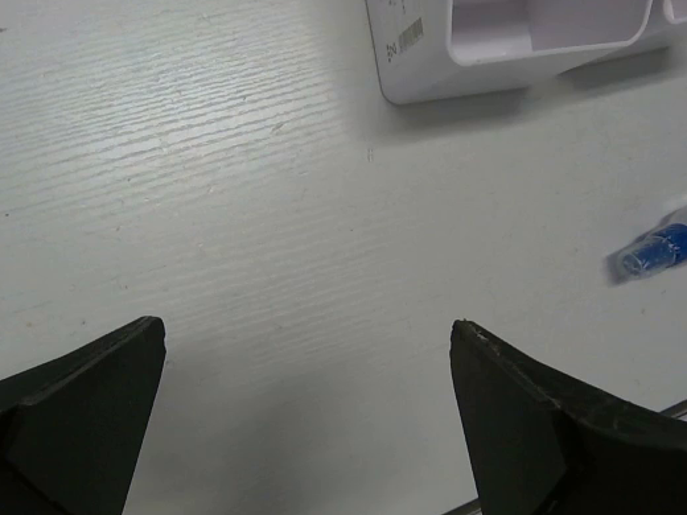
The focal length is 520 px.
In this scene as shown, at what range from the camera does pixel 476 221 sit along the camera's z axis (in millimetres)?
287

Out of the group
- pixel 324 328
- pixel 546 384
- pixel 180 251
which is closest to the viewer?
pixel 546 384

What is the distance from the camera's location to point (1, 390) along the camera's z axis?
0.290 feet

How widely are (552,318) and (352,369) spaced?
0.125 metres

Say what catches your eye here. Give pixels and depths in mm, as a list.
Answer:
- table (176,149): 239 mm

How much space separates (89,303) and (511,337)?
22.3cm

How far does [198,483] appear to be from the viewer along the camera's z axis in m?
0.249

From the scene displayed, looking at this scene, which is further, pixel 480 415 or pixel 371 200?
pixel 371 200

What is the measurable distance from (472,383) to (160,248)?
165 mm

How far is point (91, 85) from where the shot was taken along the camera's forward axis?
227mm

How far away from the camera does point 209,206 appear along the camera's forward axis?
0.245 metres

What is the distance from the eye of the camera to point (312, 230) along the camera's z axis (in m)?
0.260

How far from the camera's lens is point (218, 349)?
249mm

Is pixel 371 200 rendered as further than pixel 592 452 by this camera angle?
Yes

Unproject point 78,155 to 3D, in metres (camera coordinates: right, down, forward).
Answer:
(-0.118, -0.046, 0.227)

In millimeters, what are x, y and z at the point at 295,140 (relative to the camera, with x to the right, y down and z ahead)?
(-24, -57, 256)

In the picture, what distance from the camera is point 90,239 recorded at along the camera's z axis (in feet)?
0.753

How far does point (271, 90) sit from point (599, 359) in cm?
24.6
